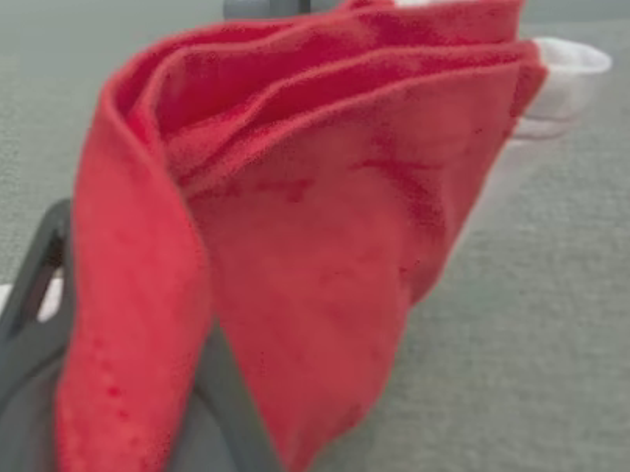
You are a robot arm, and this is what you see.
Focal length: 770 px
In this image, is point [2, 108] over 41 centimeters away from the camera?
No.
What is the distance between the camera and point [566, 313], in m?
Its depth is about 0.219 meters.
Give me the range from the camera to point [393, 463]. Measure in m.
Looks like 0.189 meters.
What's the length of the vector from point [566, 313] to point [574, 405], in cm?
Roughly 2.8 centimeters.
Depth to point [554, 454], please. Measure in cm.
19.1 centimeters, roughly.
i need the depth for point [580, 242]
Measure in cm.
Around 23.7 centimeters.
